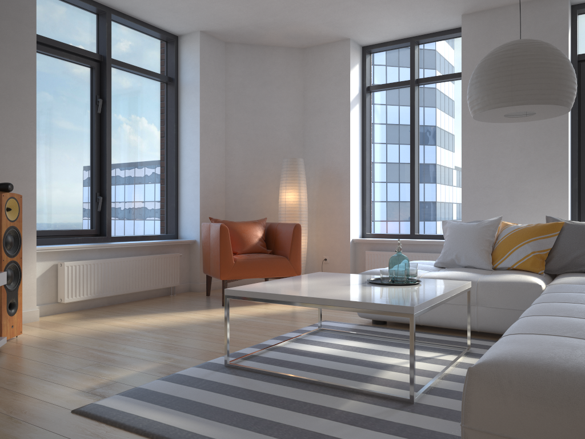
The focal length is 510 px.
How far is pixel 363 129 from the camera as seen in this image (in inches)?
250

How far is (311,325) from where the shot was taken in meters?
3.95

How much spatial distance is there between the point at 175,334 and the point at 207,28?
365cm

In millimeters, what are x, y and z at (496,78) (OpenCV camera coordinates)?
(1145, -792, 2839)

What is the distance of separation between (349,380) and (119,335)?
6.09ft

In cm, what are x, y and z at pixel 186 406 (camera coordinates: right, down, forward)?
(-47, 82, 223)

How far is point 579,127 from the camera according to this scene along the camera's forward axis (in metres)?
5.18

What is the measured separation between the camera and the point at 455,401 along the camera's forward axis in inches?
89.9

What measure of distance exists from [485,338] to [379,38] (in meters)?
3.93

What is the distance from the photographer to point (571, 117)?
5.11 meters

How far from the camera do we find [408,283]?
117 inches

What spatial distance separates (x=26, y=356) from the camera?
10.1 feet

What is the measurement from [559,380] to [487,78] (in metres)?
2.01

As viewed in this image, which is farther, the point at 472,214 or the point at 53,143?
the point at 472,214

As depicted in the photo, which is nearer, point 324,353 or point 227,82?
point 324,353

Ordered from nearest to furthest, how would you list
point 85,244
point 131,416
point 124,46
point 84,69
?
point 131,416, point 85,244, point 84,69, point 124,46

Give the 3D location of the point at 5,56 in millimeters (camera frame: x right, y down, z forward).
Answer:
(-2236, -1271, 3947)

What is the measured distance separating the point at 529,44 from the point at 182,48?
4.20 metres

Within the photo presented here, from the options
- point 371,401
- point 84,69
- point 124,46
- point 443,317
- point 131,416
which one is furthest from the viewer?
point 124,46

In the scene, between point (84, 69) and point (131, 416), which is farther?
point (84, 69)

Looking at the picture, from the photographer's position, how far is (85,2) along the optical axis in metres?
4.94

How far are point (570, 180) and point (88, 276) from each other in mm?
4731

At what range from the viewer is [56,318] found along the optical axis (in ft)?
14.1
